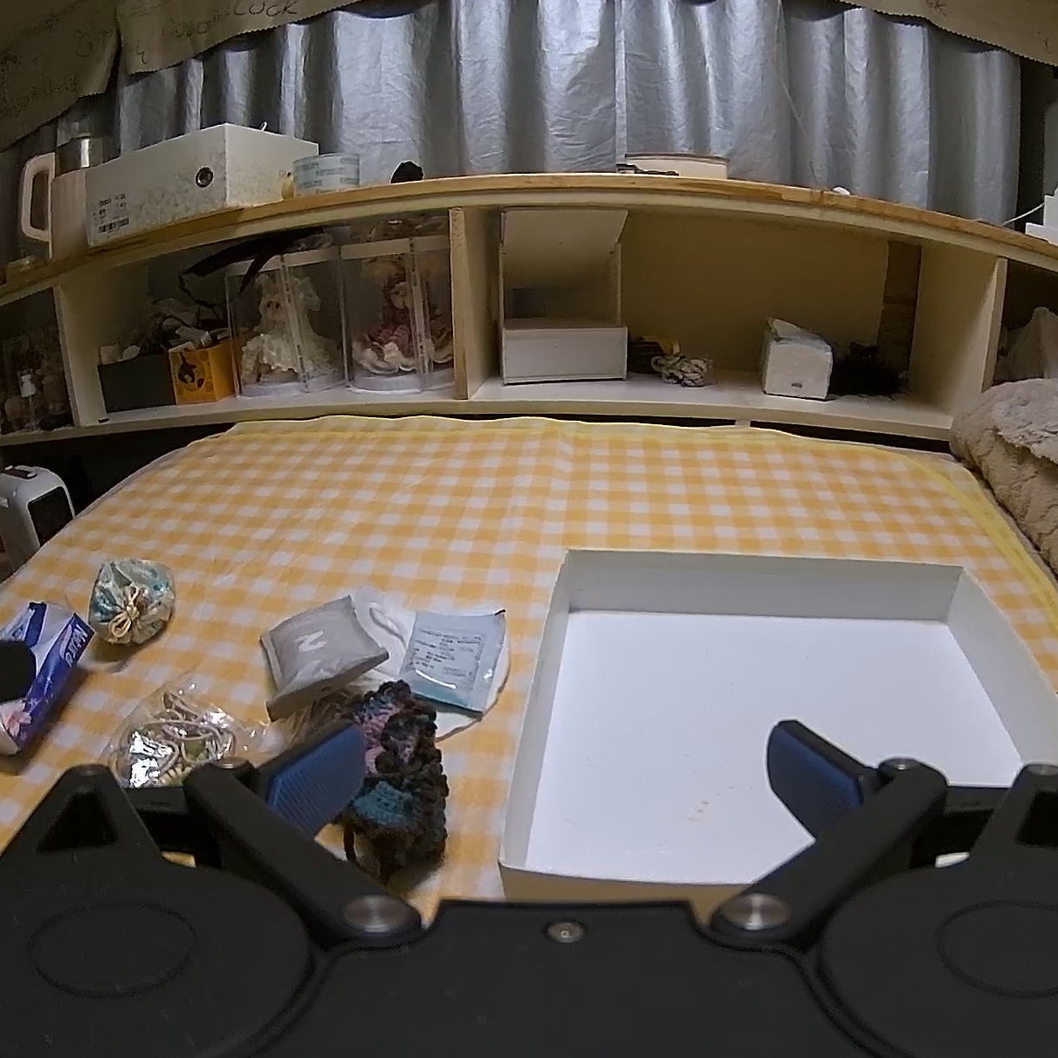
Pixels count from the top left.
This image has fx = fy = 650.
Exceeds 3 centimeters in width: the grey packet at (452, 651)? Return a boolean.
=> True
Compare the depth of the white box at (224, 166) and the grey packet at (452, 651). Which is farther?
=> The white box
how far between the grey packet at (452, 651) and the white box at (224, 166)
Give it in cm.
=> Roughly 68.0 centimeters
